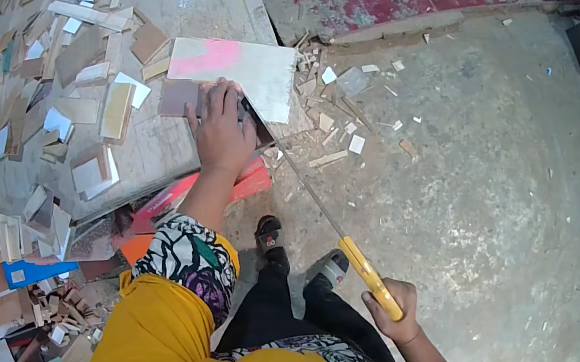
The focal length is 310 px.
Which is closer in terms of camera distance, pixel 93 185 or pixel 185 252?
pixel 185 252

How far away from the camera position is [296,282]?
1226mm

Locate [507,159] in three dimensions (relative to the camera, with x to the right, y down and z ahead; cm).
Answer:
(99.6, -12.9, 116.0)

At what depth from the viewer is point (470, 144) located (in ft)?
3.825

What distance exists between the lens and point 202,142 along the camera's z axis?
18.55 inches

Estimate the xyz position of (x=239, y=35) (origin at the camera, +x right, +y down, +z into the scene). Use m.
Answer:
(-0.089, -0.260, 0.497)

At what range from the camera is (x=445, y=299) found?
1171 millimetres

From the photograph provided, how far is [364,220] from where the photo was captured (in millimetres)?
1193

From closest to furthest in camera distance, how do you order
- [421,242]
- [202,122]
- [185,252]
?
[185,252]
[202,122]
[421,242]

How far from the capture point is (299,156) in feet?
4.010

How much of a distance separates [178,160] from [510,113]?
141.1 cm

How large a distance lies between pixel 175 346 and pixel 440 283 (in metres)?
1.259

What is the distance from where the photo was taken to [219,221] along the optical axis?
414 millimetres

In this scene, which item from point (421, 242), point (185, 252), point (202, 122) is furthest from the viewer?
point (421, 242)

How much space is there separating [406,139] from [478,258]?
2.078ft

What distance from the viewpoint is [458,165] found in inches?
46.12

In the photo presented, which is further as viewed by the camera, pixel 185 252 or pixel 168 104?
pixel 168 104

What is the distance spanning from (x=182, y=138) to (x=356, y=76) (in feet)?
2.966

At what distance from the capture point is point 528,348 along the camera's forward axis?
1149 millimetres

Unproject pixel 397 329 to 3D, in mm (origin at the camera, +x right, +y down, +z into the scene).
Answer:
(152, 205, 378)

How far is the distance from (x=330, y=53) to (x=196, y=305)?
112.0 centimetres

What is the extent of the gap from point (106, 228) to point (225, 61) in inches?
17.55
